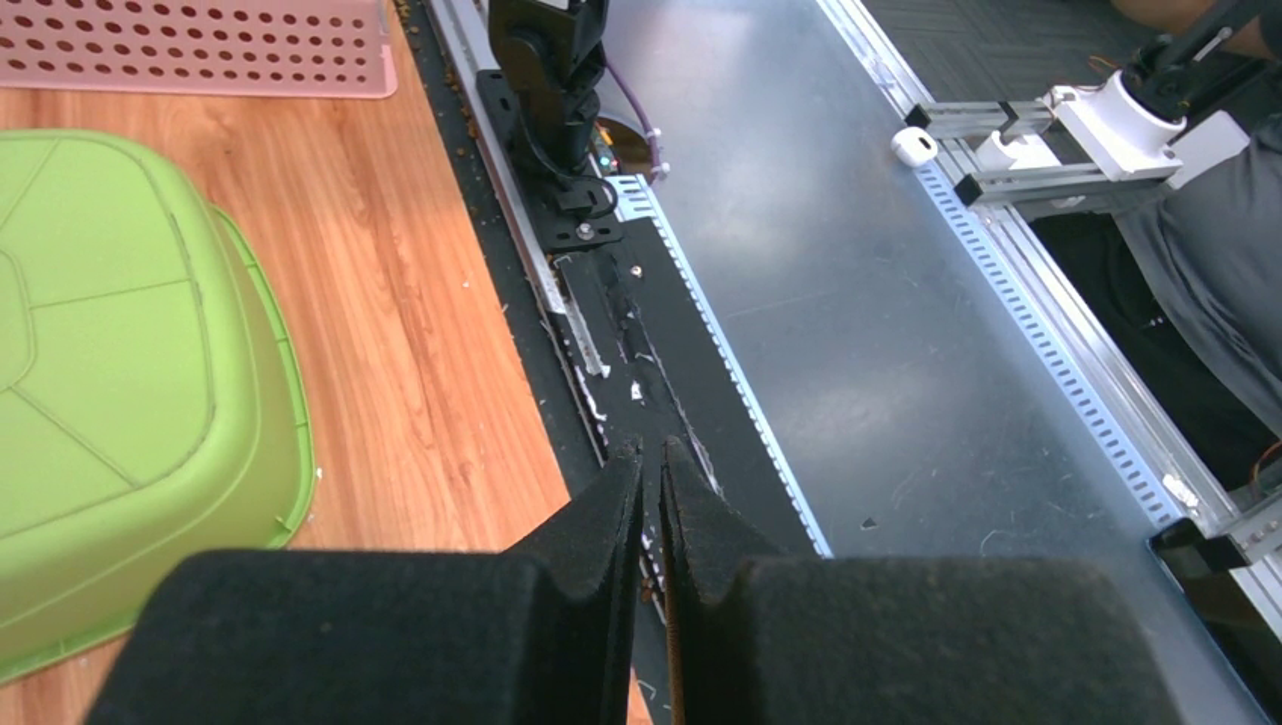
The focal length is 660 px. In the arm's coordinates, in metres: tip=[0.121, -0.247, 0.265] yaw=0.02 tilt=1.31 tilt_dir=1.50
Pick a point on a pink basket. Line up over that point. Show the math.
Pink basket: at (238, 46)
Spot straight below the gripper: (510, 576)
Error right in the image ≈ -0.214 m
Error up in the image ≈ 0.314 m
Image right, in the arm's axes = (cos(yaw), sin(yaw)) = (cos(0.02), sin(0.02)) = (1.000, 0.020)
Image up, in the arm's axes = (-sin(yaw), cos(yaw)) = (-0.020, 1.000)
Move = error right × image right + error up × image up = -0.214 × (1.000, 0.020) + 0.314 × (-0.020, 1.000) = (-0.220, 0.310) m
Goal = tip + move = (0.121, -0.247) + (-0.220, 0.310) = (-0.099, 0.063) m
Length of the move = √((-0.220)² + 0.310²) = 0.380 m
Lined up to begin with (within 0.02 m)? 0.380 ≥ 0.02, so no
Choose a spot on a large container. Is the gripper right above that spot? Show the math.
Large container: at (157, 431)
Spot straight below the gripper: (510, 576)
Error right in the image ≈ -0.149 m
Error up in the image ≈ 0.030 m
Image right, in the arm's axes = (cos(yaw), sin(yaw)) = (cos(0.02), sin(0.02)) = (1.000, 0.020)
Image up, in the arm's axes = (-sin(yaw), cos(yaw)) = (-0.020, 1.000)
Move = error right × image right + error up × image up = -0.149 × (1.000, 0.020) + 0.030 × (-0.020, 1.000) = (-0.150, 0.027) m
Goal = tip + move = (0.121, -0.247) + (-0.150, 0.027) = (-0.029, -0.220) m
Length of the move = √((-0.150)² + 0.027²) = 0.152 m
Lined up (within 0.02 m)? 0.152 ≥ 0.02, so no
